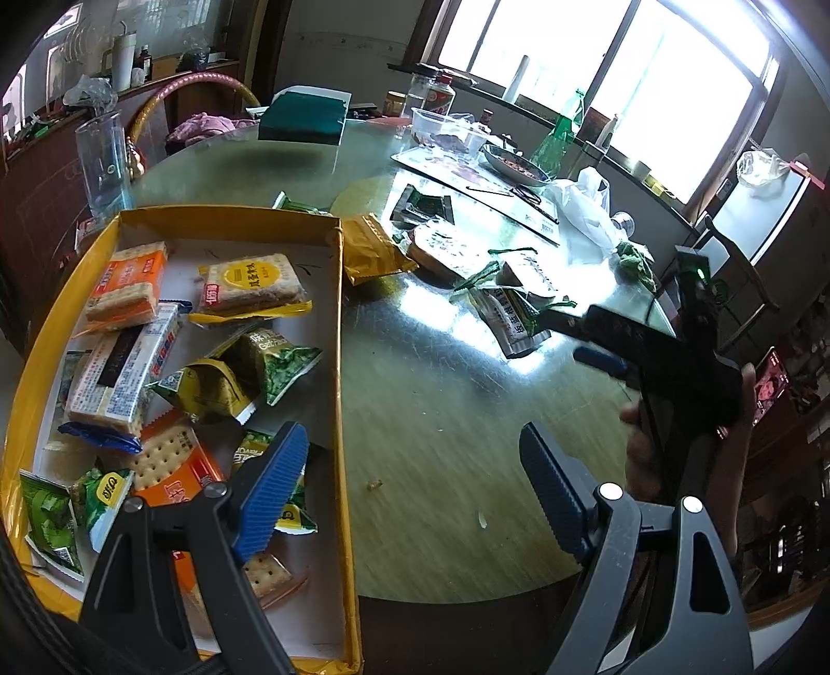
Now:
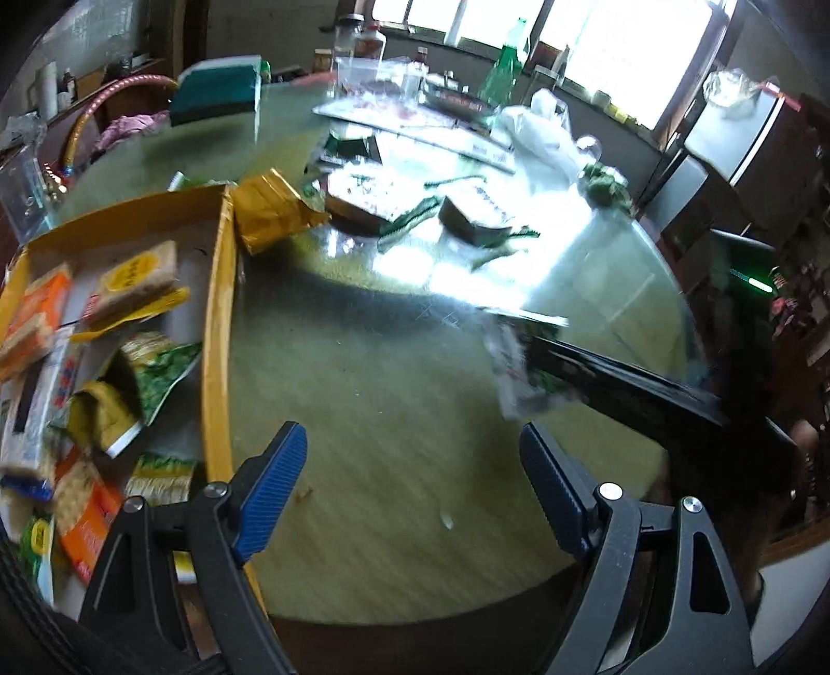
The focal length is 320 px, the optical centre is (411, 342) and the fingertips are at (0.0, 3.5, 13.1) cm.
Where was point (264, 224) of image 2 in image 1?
[365, 261]
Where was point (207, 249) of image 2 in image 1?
[309, 269]
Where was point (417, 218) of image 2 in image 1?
[482, 279]
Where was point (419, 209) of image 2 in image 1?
[485, 271]
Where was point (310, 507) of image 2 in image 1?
[378, 497]
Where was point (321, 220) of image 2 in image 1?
[410, 268]
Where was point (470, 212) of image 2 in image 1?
[524, 279]
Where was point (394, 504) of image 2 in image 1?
[444, 505]
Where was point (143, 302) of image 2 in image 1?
[270, 304]
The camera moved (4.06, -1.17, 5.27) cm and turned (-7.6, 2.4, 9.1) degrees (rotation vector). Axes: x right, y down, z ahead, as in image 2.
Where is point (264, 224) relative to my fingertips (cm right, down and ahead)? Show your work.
Match in image 1: (365, 261)
Lens distortion: too large to triangulate
Depth ≈ 19.7 cm
Right of the camera ≈ -10.4 cm
Down from the camera ≈ -8.3 cm
Offset = (right, down, depth) - fingertips = (-10.4, -8.3, 19.7) - (0.0, 3.5, 13.1) = (-10.4, -11.8, 6.6) cm
Is that point where the fingertips would close? no
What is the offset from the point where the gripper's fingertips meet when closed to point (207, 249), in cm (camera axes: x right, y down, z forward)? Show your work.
Match in image 1: (309, 269)
Lens distortion: too large to triangulate
Depth ≈ 19.2 cm
Right of the camera ≈ -15.0 cm
Down from the camera ≈ -6.8 cm
Offset = (right, down, depth) - fingertips = (-15.0, -6.8, 19.2) - (0.0, 3.5, 13.1) = (-15.0, -10.3, 6.1) cm
Is that point where the fingertips would close? no
